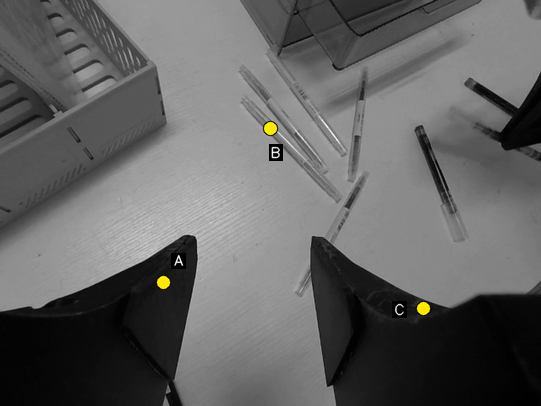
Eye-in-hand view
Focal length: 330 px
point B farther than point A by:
10.3 in
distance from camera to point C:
2.7 in
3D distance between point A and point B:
11.2 in
